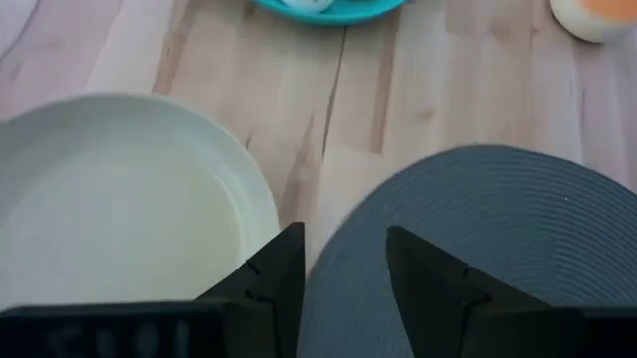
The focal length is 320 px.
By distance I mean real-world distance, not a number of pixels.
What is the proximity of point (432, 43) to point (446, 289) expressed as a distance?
27.7 cm

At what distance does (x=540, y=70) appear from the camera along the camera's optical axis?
301 mm

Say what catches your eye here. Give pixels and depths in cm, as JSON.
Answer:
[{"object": "beige plate", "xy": [120, 199], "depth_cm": 20.9}]

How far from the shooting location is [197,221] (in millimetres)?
213

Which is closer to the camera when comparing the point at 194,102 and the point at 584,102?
the point at 194,102

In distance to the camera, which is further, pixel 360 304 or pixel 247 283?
pixel 360 304

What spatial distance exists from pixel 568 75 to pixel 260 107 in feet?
0.964

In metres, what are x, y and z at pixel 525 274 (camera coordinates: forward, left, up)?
(0.240, -0.153, -0.070)

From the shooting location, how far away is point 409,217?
238mm

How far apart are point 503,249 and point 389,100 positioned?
145 mm

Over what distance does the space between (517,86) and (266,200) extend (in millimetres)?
250

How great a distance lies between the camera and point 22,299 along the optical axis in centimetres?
18.4

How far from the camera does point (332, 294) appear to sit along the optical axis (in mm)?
215

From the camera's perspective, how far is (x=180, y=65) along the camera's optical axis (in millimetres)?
244

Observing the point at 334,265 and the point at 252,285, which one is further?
the point at 334,265

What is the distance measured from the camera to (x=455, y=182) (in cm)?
25.3

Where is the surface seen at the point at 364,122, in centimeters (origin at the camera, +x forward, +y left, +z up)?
(25.6, -3.5, 4.7)

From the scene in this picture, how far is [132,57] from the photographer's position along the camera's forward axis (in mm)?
240
